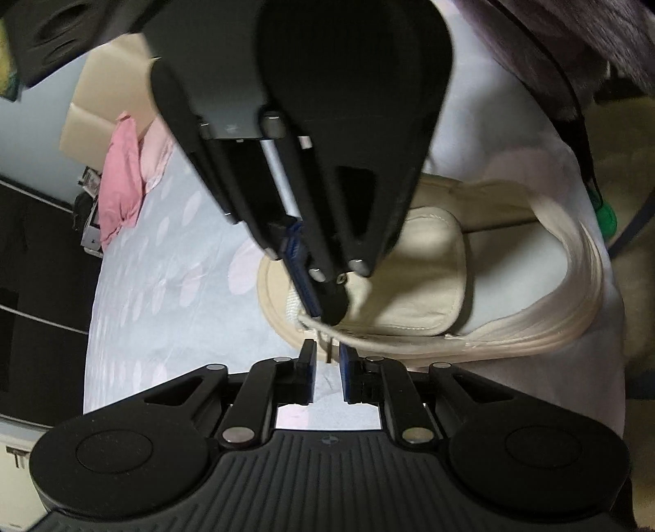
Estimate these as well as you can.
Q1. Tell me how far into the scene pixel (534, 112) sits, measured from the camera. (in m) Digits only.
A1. 0.184

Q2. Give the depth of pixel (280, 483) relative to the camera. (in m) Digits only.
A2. 0.044

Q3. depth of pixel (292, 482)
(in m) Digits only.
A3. 0.044

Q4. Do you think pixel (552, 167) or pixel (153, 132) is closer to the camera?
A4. pixel (552, 167)

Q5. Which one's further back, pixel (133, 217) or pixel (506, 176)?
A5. pixel (133, 217)

